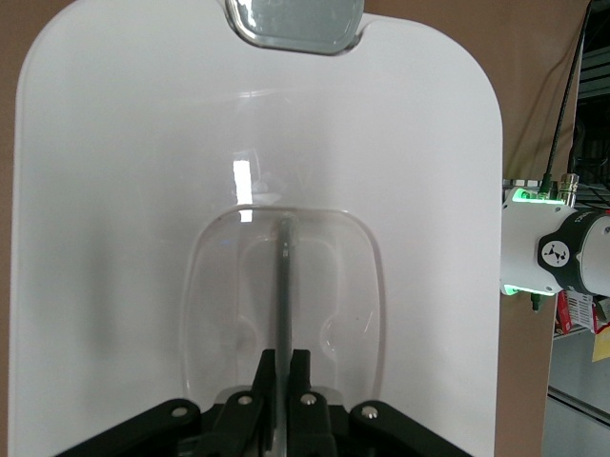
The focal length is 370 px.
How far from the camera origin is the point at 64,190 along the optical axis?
15.6 cm

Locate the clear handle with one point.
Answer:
(283,286)

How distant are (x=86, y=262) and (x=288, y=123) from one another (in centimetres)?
11.2

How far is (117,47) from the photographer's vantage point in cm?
15.8

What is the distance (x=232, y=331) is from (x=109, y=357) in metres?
0.055

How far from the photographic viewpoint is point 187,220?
175 millimetres

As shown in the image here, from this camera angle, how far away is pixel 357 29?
0.179 meters

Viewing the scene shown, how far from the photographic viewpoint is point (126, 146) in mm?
165

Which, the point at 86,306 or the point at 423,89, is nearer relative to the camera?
the point at 86,306

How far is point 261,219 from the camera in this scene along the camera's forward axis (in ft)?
0.596

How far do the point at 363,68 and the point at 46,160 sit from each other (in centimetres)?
15.0

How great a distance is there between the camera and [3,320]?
0.299m

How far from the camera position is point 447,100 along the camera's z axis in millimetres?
189

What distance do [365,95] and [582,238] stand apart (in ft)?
1.506

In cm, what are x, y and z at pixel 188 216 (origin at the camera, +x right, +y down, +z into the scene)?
(-5.7, -0.8, 17.5)

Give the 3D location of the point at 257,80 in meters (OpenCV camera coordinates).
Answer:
(-0.024, -0.072, 0.175)

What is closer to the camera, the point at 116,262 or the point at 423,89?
the point at 116,262

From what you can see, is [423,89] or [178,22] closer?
[178,22]
